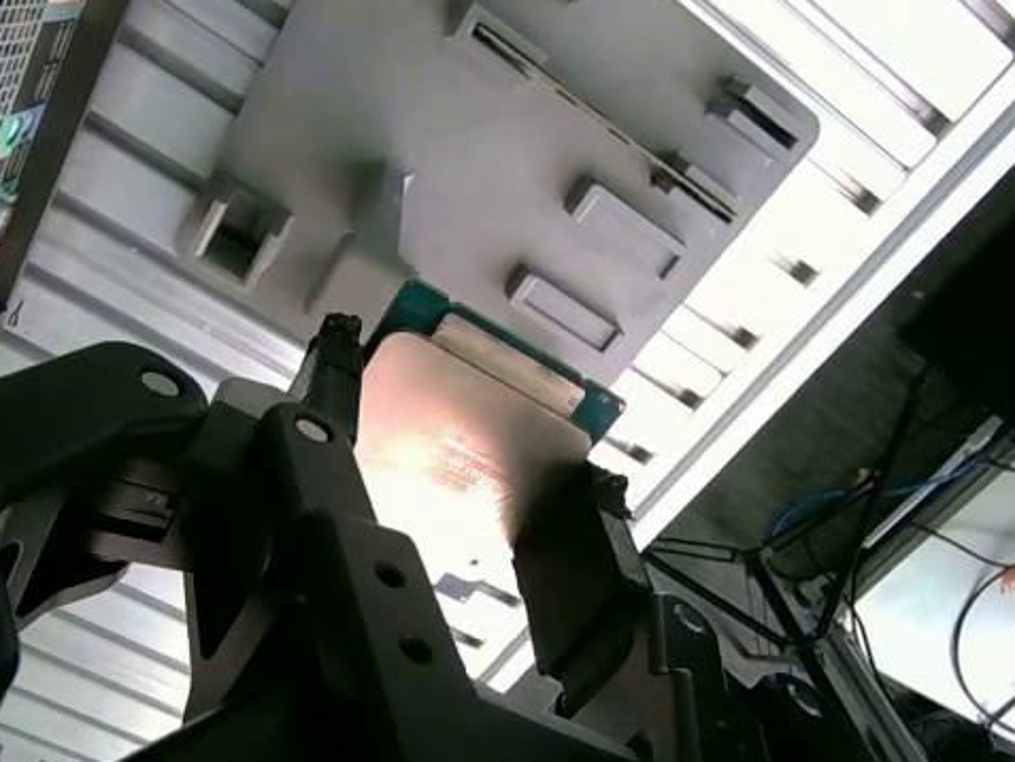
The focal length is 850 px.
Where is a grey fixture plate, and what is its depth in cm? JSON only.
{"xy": [377, 86], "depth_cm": 35.7}
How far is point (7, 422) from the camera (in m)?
0.087
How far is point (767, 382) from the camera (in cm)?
43.7
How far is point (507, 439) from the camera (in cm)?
14.6
